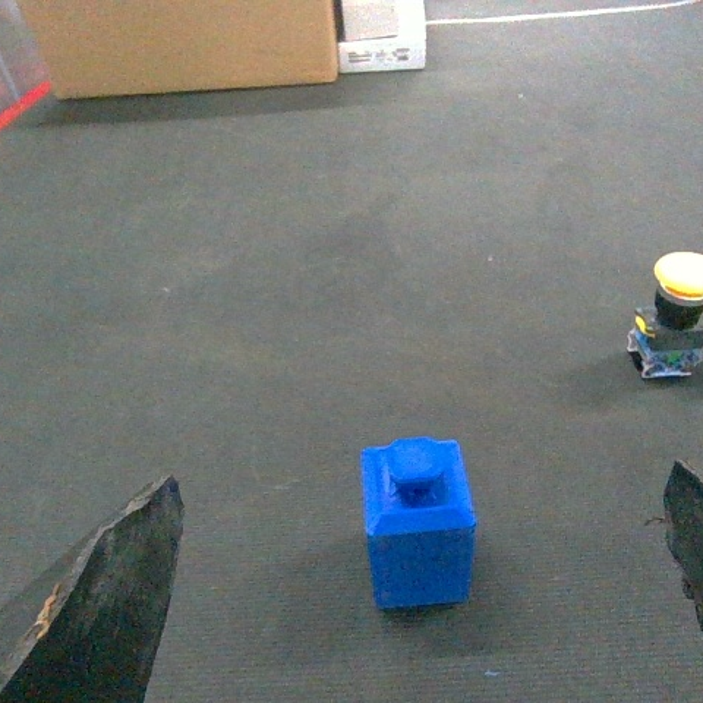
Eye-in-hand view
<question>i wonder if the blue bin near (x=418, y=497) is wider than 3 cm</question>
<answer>Yes.</answer>
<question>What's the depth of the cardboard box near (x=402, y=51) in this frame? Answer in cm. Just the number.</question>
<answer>92.5</answer>
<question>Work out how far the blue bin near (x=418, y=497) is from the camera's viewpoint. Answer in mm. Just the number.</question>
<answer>241</answer>
